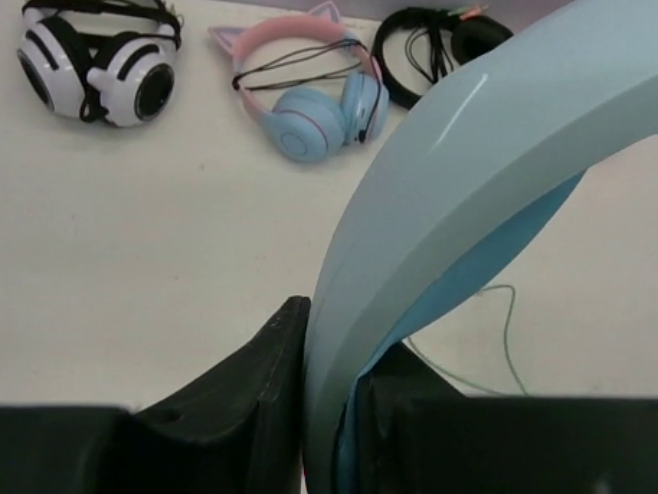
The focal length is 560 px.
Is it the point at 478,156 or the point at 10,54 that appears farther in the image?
the point at 10,54

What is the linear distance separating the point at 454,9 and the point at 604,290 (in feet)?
1.380

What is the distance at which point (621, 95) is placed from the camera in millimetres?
67

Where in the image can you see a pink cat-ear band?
(307,102)

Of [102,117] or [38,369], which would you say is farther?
[102,117]

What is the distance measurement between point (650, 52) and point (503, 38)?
0.713m

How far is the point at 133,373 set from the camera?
1.812 feet

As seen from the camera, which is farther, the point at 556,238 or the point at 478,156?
the point at 556,238

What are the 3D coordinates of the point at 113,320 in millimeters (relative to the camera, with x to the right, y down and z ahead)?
(-213, 73, 565)

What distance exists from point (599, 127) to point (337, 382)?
5.5 centimetres

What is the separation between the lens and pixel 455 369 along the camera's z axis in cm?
62.1

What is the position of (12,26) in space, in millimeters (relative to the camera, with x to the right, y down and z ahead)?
(-361, -251, 651)

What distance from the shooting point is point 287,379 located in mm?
97

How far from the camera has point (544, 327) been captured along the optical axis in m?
0.662

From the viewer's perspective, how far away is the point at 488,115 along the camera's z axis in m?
0.078

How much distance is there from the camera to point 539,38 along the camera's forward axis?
0.080 meters

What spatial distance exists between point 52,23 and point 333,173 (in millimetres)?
327

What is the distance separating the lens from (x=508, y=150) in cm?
7.3
